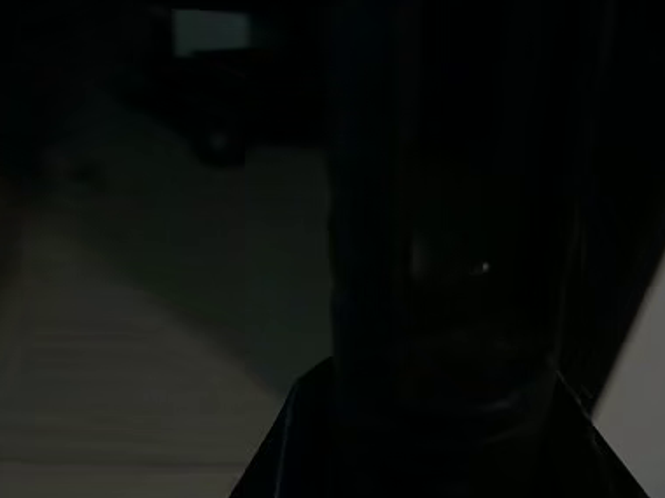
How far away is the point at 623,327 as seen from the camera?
0.698m

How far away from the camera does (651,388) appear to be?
2.444 feet

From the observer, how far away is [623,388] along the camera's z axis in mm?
741

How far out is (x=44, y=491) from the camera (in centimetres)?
90.2

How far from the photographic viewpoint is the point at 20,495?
2.945ft

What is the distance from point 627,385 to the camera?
2.424ft

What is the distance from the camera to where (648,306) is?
27.03 inches

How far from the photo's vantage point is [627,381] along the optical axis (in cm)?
73.6

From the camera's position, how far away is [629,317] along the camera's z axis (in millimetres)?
692
